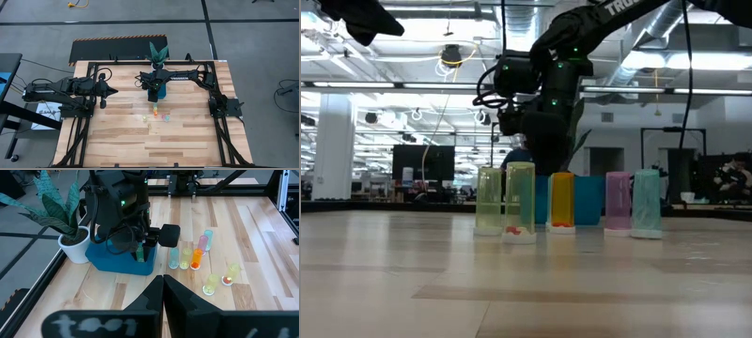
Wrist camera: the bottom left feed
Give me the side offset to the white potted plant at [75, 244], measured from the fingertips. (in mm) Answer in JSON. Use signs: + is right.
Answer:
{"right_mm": -226}
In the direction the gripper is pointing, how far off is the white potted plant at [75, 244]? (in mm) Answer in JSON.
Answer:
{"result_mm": 316}
